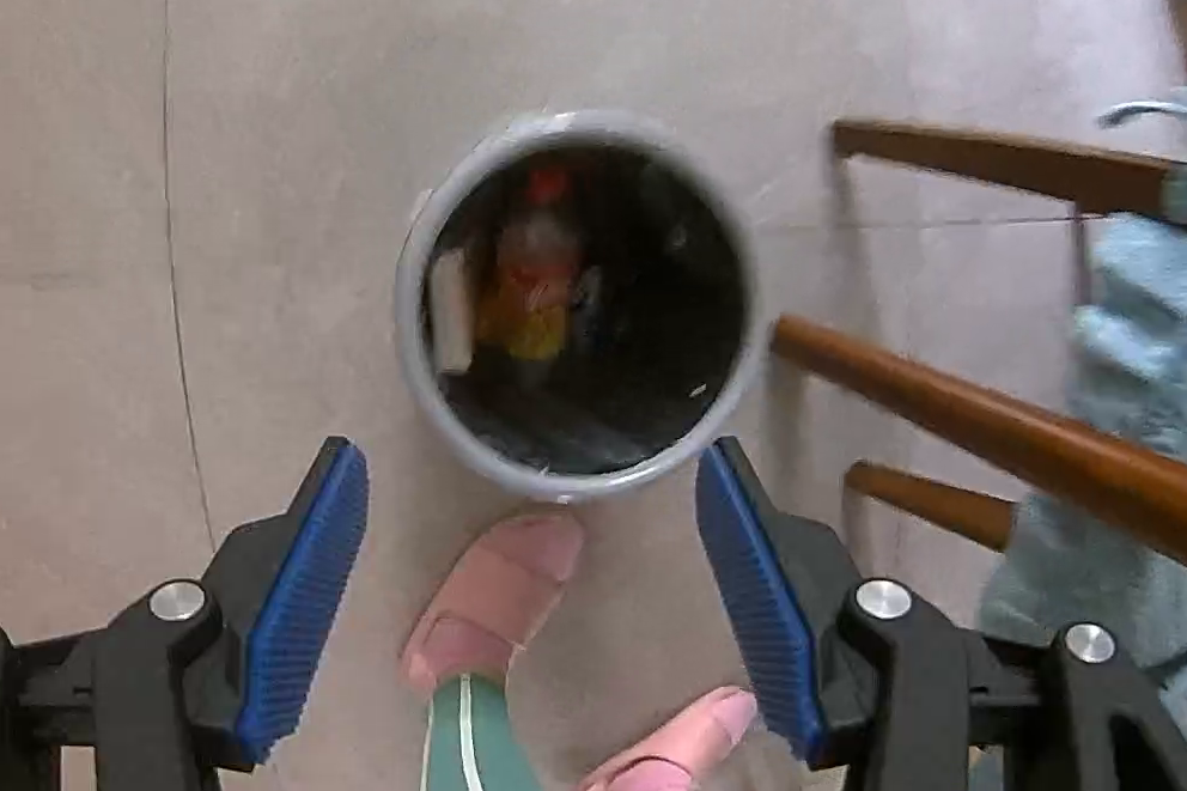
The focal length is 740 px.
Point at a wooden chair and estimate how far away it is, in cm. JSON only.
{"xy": [1069, 461], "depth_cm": 38.7}
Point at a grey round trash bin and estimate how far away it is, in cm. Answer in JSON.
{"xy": [425, 365], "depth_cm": 43.1}
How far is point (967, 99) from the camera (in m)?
0.754
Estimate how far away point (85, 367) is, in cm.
60.7
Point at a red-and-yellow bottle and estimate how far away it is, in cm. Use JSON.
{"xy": [530, 287], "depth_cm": 57.8}
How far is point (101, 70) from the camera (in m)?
0.588
